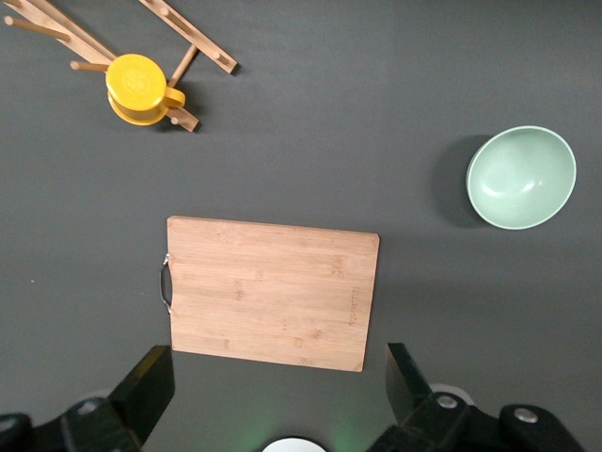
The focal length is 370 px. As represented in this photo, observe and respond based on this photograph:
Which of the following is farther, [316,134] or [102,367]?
[102,367]

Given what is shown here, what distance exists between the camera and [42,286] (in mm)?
636

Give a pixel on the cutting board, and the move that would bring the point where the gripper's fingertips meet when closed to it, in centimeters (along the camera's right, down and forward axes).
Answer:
(274, 293), offset (-3.7, 3.9, 42.2)

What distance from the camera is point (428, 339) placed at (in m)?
0.595

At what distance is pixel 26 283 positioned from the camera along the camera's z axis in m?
0.637

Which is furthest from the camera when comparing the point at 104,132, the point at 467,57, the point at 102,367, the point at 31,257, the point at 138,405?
the point at 102,367

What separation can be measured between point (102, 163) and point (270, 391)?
18.68 inches

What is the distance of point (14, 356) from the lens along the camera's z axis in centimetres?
67.8

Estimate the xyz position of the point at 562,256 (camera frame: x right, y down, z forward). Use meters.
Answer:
(0.388, 0.040, 0.543)

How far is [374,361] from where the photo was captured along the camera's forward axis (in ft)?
2.012

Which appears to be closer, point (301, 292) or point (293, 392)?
point (301, 292)

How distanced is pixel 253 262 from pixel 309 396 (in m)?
0.269

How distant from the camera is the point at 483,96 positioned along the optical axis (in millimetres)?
499

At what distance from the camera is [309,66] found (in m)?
0.509

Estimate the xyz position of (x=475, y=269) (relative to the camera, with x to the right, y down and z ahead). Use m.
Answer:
(0.265, 0.061, 0.560)

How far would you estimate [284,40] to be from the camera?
504 millimetres

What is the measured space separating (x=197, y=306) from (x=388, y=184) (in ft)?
1.202

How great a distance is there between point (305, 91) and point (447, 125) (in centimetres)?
20.7
